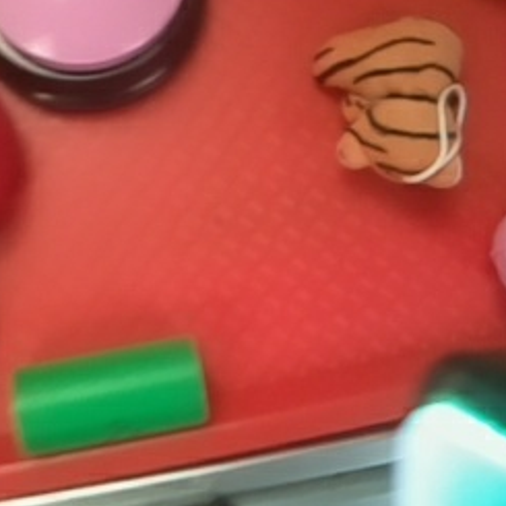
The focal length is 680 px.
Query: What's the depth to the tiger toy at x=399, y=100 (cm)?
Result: 24
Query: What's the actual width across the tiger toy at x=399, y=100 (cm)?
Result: 4
